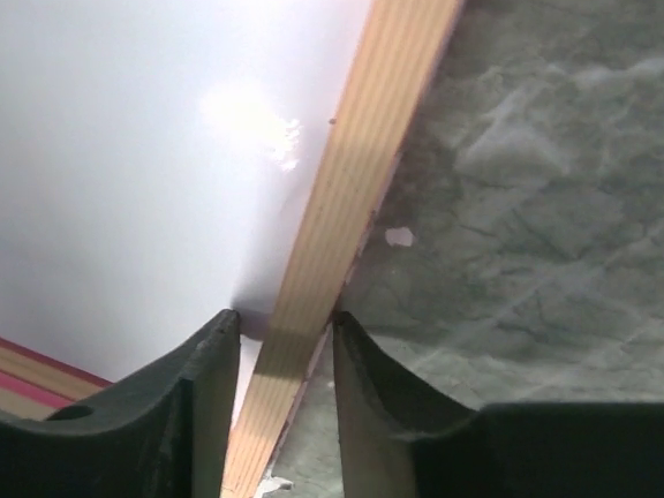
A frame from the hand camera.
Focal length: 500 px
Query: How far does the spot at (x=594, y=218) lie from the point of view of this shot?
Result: Around 0.125 m.
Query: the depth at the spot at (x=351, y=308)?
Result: Its depth is about 0.151 m.
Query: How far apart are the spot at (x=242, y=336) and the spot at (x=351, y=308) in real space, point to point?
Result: Approximately 0.039 m.
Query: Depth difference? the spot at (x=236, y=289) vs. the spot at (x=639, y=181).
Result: Something like 0.037 m.
